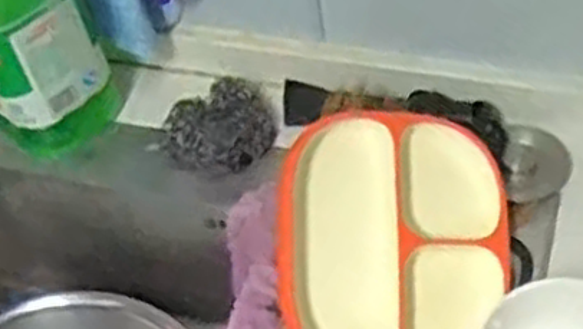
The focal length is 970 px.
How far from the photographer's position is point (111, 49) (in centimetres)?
88.2

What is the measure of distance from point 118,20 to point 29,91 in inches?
4.14

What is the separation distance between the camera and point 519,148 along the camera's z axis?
0.79 m

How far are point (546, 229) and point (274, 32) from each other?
0.979 ft

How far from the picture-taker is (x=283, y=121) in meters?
0.86

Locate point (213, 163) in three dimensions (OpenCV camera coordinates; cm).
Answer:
(-6.4, -0.1, 81.0)

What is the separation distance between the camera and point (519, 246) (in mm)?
753

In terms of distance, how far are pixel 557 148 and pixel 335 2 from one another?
224 mm

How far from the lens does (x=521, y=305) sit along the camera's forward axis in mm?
652

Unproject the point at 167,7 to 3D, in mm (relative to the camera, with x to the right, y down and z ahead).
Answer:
(-107, -136, 852)

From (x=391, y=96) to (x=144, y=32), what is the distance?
228 mm

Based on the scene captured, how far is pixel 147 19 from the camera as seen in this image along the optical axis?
85.5cm

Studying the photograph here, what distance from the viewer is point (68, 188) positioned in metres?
0.89

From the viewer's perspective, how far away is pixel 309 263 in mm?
729

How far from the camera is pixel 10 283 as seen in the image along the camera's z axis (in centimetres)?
92.4

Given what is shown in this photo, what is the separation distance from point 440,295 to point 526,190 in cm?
11.9

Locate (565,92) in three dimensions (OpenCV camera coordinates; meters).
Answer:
(0.225, -0.059, 0.782)
